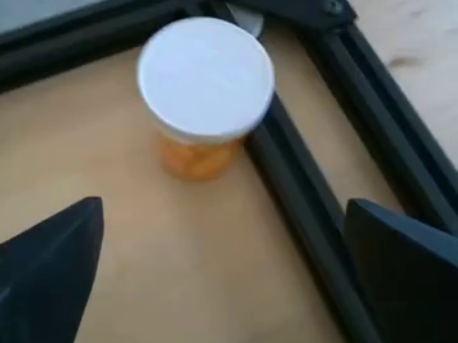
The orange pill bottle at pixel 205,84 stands 67 millimeters high.
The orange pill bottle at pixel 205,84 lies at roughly 135 millimeters from the camera.
